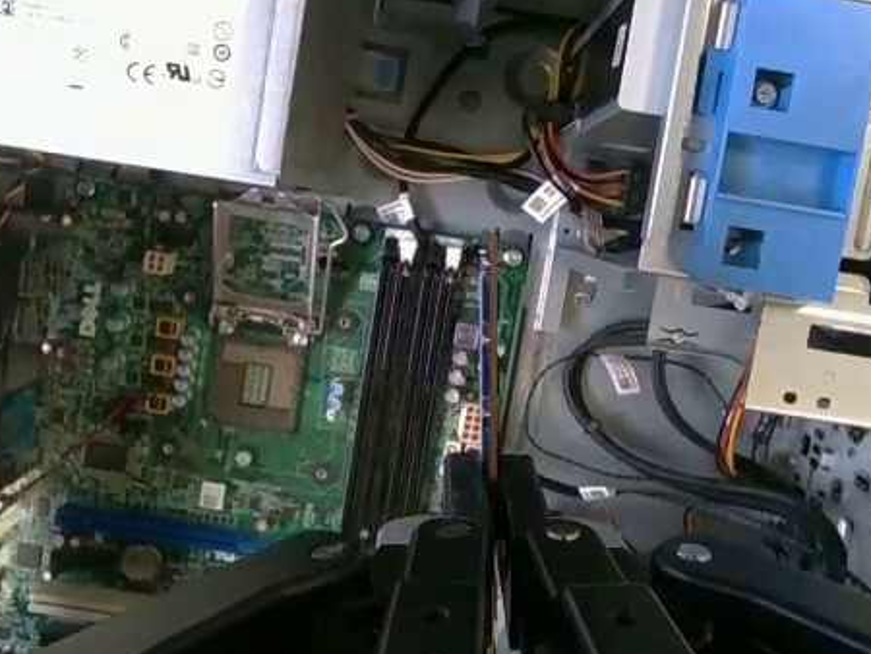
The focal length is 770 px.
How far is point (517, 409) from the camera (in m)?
0.380
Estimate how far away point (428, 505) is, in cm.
37.0
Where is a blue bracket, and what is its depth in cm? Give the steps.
Location: (784, 126)
Edges: (693, 127), (860, 157)
Size in pixels = √((860 − 693)² + (157 − 127)²) = 170 px
Physical size ≈ 4.6 cm
Depth = focal length × physical size ÷ size in pixels = 770 × 4.6 ÷ 170 = 20.8 cm
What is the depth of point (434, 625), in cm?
9.0
